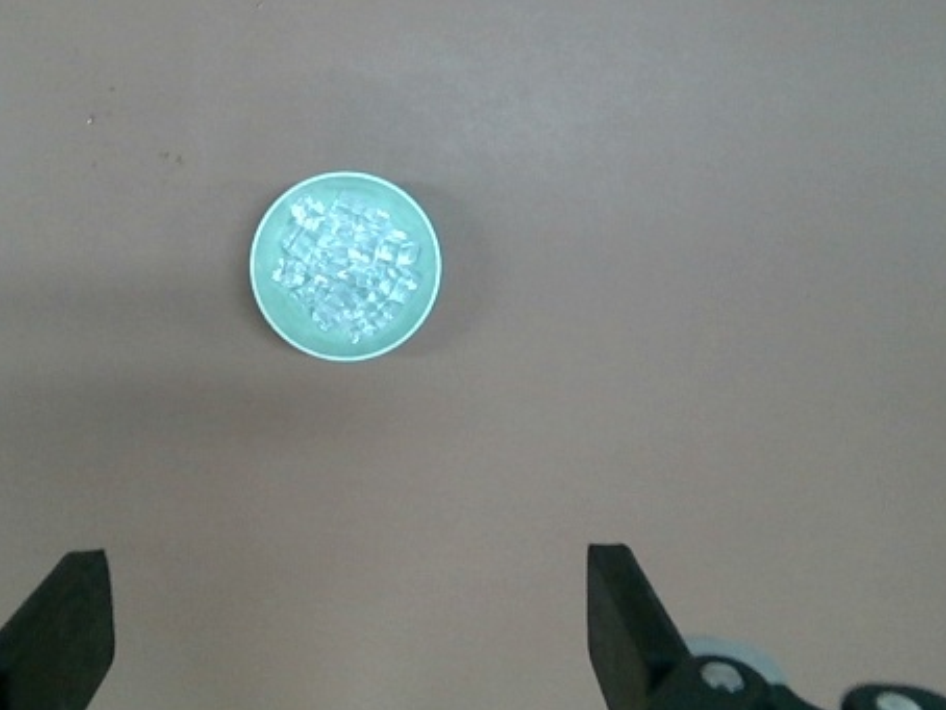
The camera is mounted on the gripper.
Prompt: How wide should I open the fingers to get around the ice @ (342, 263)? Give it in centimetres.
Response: Around 11 cm.

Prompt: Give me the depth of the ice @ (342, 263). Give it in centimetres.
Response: Around 60 cm.

